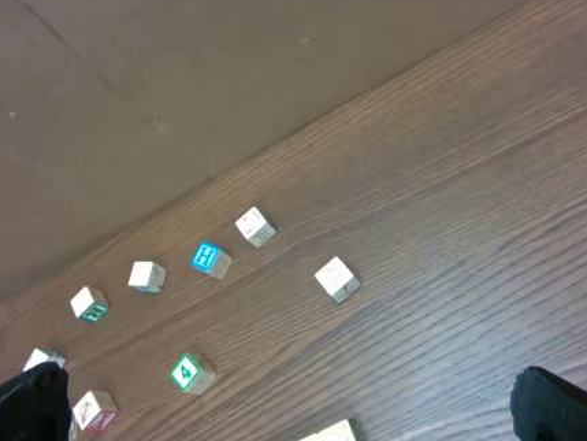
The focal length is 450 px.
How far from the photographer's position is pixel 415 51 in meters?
0.53

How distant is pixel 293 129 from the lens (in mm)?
573

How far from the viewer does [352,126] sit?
543mm

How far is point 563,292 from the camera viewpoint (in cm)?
37.4

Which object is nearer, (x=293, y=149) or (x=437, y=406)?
(x=437, y=406)

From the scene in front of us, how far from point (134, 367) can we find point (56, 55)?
34.5 cm

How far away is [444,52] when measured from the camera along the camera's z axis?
21.09 inches

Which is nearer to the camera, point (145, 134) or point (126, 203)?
point (145, 134)

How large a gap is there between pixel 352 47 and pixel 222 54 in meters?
0.15

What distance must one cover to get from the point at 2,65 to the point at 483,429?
1.734ft

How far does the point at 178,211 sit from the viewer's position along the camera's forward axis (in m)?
0.60

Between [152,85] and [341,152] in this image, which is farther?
[341,152]

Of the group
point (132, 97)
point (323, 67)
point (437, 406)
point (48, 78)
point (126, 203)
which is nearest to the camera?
point (437, 406)

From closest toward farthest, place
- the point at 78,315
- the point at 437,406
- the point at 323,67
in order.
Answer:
the point at 437,406, the point at 323,67, the point at 78,315

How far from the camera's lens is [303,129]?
57.5cm

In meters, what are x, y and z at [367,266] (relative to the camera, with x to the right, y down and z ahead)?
(0.077, 0.047, 0.458)

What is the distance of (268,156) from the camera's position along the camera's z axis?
57.9 cm

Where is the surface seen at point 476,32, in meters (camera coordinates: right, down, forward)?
(0.221, -0.227, 0.529)

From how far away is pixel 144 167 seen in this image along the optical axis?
55.5 centimetres

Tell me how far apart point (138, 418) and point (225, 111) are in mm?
359

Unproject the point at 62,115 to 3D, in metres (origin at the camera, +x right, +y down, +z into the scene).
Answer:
(-0.242, -0.110, 0.467)

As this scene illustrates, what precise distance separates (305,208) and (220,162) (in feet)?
0.46

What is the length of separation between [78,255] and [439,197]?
19.94 inches
